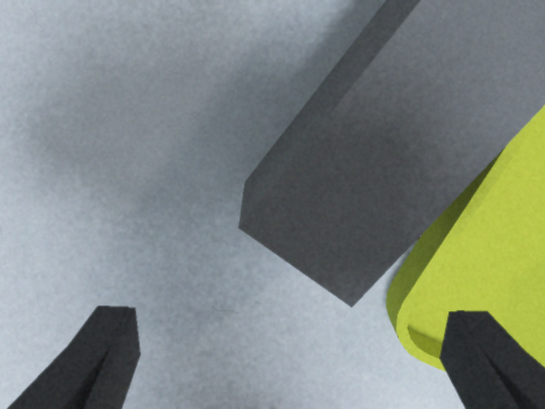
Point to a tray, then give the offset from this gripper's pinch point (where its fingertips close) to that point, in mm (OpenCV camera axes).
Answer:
(529,242), offset (110, -21, 78)

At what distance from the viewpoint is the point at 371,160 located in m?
0.15

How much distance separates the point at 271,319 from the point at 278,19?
0.14 meters

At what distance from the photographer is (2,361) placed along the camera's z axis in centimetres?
23.5

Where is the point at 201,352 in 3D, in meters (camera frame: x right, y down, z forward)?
(-0.036, 0.075, 0.235)

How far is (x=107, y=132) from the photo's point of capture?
0.648 feet

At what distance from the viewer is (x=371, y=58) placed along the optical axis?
0.460 ft

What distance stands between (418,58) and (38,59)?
14.9cm

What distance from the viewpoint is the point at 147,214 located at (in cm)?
21.0

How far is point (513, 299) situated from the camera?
22.4 centimetres

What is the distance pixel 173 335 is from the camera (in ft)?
0.76

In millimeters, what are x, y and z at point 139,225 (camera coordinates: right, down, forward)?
(-62, 10, 212)

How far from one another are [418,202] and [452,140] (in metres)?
0.02

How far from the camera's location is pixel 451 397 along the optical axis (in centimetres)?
24.6

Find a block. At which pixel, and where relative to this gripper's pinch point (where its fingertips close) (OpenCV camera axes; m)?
(410, 128), offset (0.037, -0.061, 0.008)

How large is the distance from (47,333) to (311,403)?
0.14 meters
